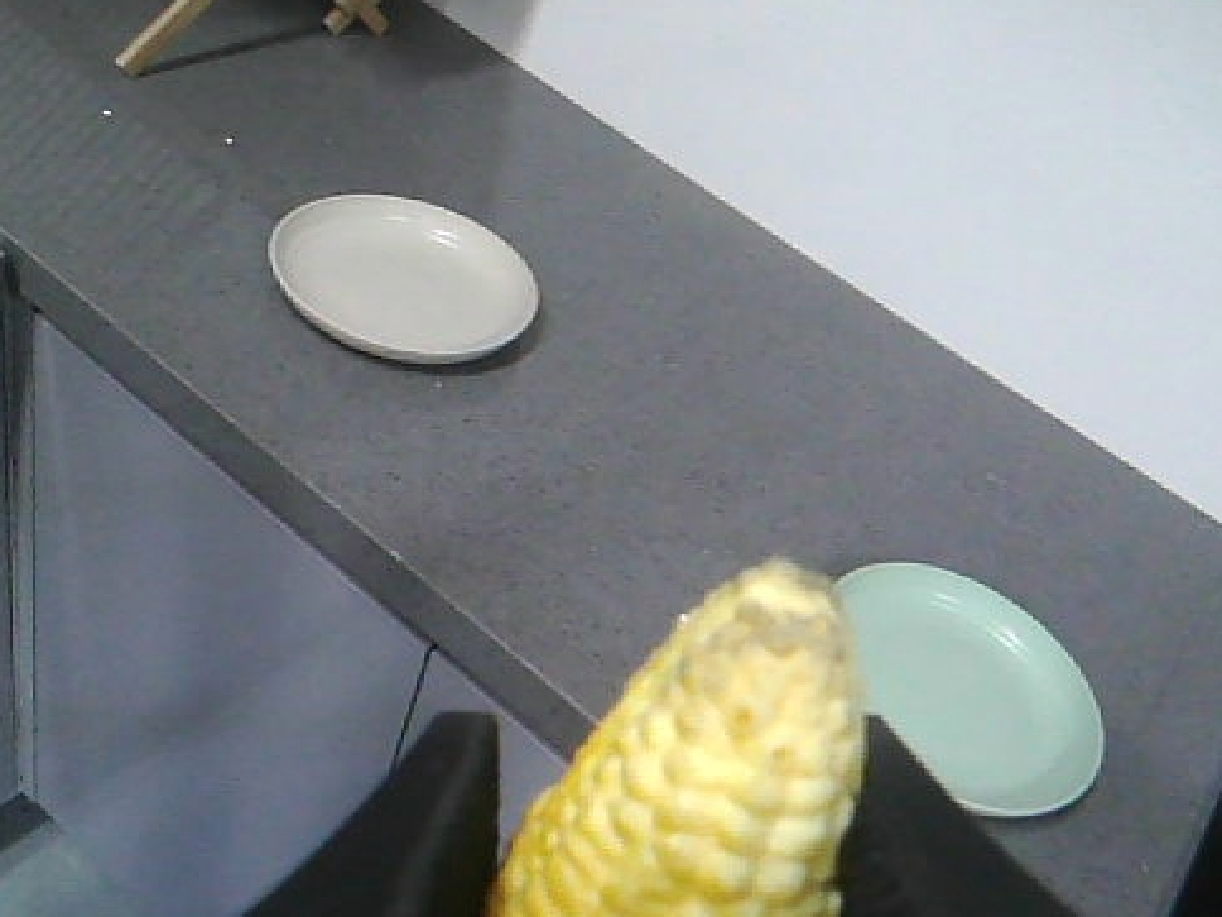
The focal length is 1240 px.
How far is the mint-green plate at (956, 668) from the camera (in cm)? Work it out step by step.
Physical size ≈ 19.8 cm
Endpoints: (860, 569), (1079, 796)
Size in the image = √((1079 - 860)² + (796 - 569)²) = 315 px
Depth = focal length · physical size / size in the image = 1240 · 19.8 / 315 = 77.9 cm
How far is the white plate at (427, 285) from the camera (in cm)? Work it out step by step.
Physical size ≈ 19.7 cm
Endpoints: (268, 246), (533, 312)
Size in the image = √((533 - 268)² + (312 - 246)²) = 273 px
Depth = focal length · physical size / size in the image = 1240 · 19.7 / 273 = 89.5 cm
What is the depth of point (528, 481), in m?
0.847
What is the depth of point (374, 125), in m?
1.122
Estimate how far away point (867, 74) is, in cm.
110.0
